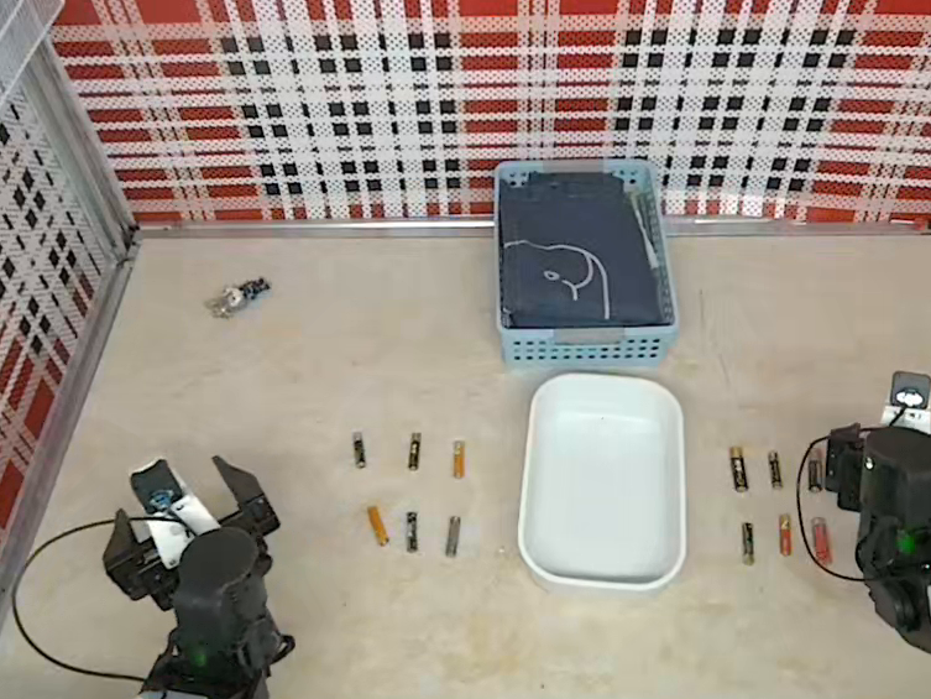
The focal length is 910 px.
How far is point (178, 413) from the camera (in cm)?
105.1
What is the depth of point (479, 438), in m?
1.020
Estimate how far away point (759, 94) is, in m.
1.142
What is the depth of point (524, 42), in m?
1.073
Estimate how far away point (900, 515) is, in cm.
71.0
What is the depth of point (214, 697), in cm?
64.8
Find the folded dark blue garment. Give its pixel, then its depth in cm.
(578, 249), 109.7 cm
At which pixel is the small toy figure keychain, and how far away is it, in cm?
(223, 304), 113.0 cm
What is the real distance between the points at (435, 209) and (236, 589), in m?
0.720
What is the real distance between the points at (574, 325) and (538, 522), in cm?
21.9
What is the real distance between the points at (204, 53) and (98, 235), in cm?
32.3
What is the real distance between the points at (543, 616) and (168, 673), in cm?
36.0
